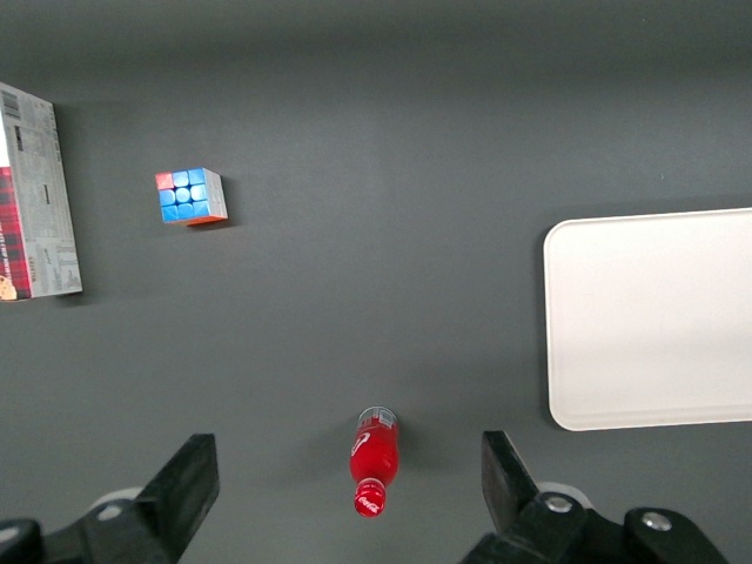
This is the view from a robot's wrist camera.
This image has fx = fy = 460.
Tell me the sideways offset of the red bottle relative to the end effector. In cm, please. Number only. Count right as positive.
0.8

What forward distance along the gripper's pointing direction separates the fingertips from the red bottle? In cm, please. Number only.
26.5

